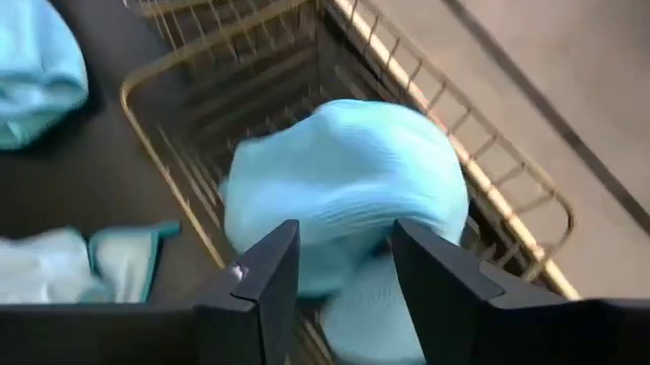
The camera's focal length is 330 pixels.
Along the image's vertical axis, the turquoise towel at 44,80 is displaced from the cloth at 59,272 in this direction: up.
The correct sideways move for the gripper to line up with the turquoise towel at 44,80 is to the left.
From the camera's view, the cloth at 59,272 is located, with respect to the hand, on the left.
